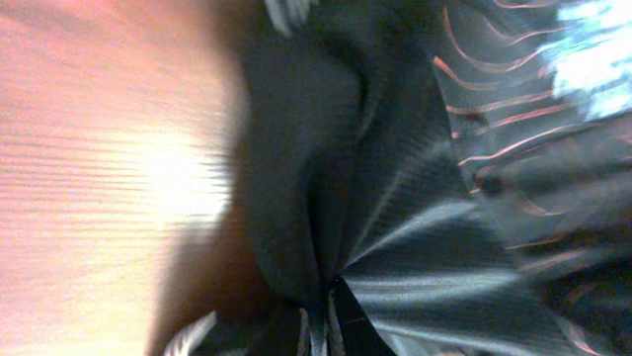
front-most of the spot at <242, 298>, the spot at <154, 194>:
spot at <154, 194>
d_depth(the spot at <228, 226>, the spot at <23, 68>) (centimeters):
4
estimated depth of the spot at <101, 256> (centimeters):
15
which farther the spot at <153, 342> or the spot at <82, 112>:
spot at <153, 342>
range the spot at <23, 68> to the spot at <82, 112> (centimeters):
2
